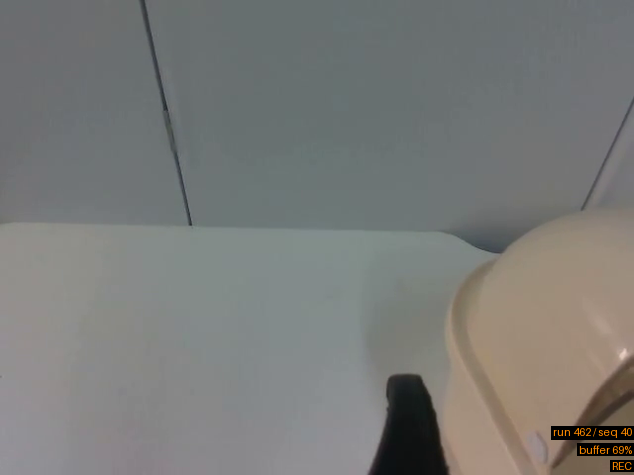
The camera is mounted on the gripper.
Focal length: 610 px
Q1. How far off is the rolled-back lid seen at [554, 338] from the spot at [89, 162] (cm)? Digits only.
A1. 43.8

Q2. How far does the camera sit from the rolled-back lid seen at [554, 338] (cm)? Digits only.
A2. 30.9

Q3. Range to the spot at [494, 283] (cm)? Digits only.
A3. 36.9

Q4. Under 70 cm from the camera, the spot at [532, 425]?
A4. Yes.

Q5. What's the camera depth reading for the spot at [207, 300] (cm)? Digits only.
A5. 56.8

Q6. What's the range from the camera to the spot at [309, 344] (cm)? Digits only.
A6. 53.7

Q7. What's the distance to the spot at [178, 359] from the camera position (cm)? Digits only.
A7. 52.3

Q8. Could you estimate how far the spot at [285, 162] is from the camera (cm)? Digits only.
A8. 56.4

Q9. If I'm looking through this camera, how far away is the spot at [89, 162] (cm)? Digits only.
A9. 56.5

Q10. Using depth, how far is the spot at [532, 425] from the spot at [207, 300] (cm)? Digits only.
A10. 32.7

